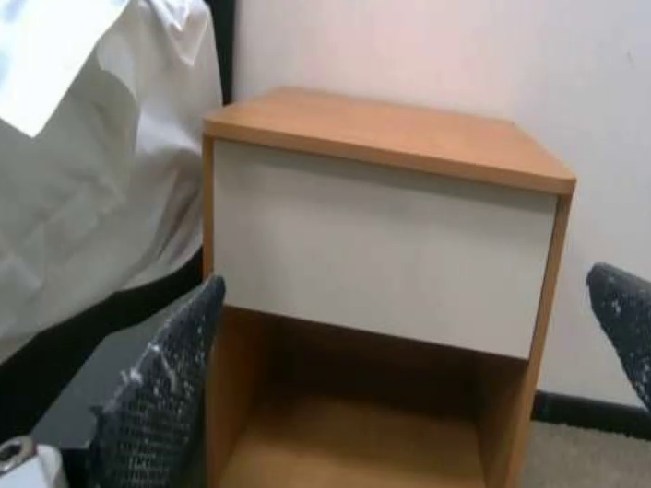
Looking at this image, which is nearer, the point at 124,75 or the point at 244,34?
the point at 124,75

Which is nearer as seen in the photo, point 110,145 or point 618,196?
point 110,145

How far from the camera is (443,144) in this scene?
0.522m

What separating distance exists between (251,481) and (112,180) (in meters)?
0.393

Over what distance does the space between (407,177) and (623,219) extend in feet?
1.737

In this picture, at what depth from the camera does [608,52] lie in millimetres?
704

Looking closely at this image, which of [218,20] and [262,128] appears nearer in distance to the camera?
[262,128]

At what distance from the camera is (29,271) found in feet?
1.123

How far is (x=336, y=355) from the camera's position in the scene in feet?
2.887

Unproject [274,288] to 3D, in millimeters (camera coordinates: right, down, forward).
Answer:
(-61, 41, 562)

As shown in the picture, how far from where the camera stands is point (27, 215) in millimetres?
322

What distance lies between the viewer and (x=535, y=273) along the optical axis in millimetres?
475

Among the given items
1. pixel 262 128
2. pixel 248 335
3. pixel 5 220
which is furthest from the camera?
pixel 248 335

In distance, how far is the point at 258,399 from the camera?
0.768 m

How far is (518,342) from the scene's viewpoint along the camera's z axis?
1.636 ft

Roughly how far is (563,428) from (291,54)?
74.3cm

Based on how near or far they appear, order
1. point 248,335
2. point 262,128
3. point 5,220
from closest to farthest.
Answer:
point 5,220 → point 262,128 → point 248,335

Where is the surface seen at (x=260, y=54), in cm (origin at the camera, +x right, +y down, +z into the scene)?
(-11.5, -25.7, 82.4)

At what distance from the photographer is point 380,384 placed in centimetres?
82.1

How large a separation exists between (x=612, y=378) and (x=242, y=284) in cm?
74.9

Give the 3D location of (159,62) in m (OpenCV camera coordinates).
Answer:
(-0.193, -0.161, 0.548)

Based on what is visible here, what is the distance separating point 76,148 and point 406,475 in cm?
53.9

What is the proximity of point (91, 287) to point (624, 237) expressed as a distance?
0.836 meters
